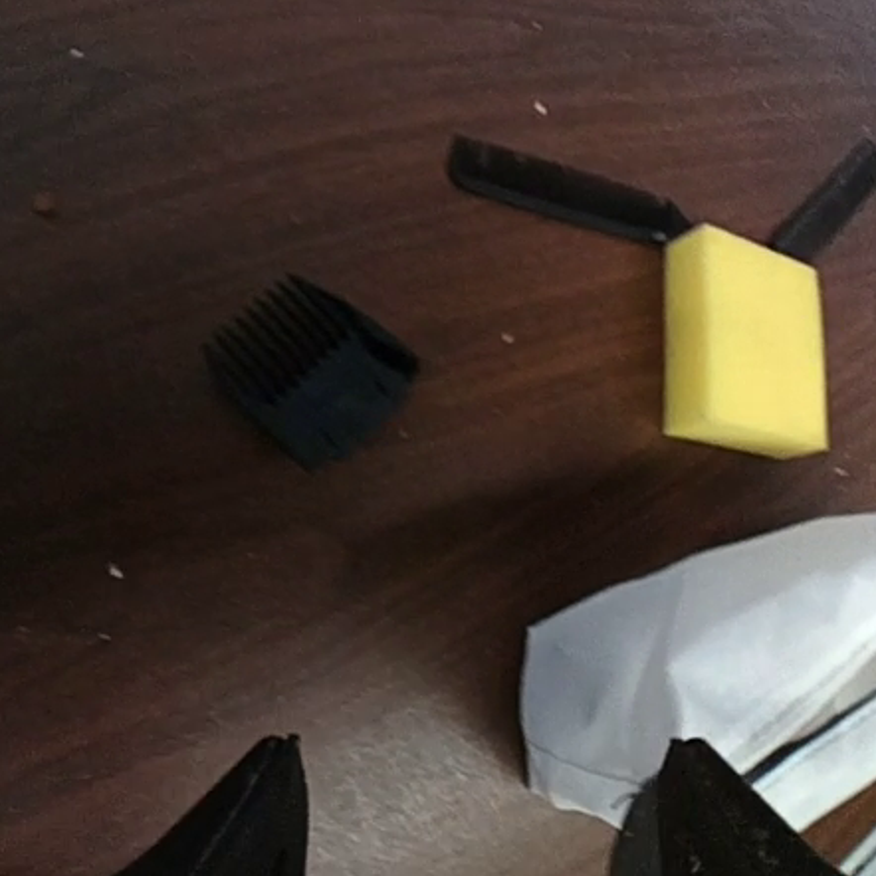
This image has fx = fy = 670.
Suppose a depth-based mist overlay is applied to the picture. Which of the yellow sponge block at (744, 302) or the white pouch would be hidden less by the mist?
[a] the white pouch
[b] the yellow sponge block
a
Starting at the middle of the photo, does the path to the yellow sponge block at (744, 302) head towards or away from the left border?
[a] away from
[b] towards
a
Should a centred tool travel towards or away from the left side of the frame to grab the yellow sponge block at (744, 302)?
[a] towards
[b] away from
b
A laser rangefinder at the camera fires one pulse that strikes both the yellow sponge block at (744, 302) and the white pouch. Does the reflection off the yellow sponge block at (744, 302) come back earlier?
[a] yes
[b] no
b
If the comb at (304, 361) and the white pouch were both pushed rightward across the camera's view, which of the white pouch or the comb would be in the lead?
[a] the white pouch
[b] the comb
a
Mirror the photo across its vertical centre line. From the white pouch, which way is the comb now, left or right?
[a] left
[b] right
b
